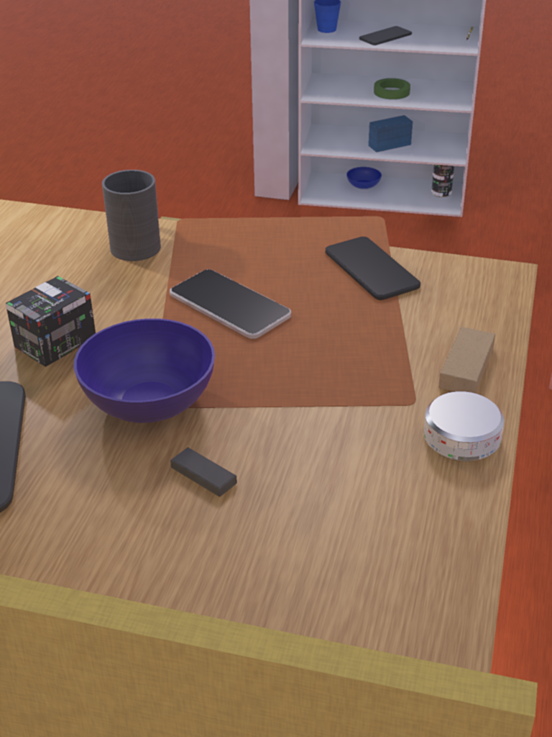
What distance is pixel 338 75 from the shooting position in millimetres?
3289

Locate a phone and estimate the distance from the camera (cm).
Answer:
(231, 304), 136.2 cm

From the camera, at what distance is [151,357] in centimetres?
125.0

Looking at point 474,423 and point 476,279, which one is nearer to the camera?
point 474,423

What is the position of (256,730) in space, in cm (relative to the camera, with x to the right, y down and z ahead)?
(-1.1, 19.8, 57.1)

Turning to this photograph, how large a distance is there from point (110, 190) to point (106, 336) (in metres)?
0.276

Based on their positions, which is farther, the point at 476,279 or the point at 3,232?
the point at 3,232

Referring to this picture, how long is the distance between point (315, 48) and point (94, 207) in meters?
0.859

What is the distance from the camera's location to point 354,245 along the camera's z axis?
4.850 ft

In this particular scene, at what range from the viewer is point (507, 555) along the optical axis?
214.0 centimetres

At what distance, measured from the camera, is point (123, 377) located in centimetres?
123.7

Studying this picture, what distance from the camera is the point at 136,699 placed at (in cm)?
58.3

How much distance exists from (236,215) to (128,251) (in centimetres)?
186.5

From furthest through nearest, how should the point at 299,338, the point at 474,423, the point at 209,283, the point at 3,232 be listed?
the point at 3,232 > the point at 209,283 > the point at 299,338 > the point at 474,423

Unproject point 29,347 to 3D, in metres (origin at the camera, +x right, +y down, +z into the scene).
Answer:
(-0.301, -0.026, 1.274)

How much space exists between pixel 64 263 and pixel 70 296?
207mm

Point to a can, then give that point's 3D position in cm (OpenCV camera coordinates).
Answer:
[463, 426], at (20.2, 6.2, 112.1)

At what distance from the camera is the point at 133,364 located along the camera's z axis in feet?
4.088

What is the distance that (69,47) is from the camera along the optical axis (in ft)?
14.748
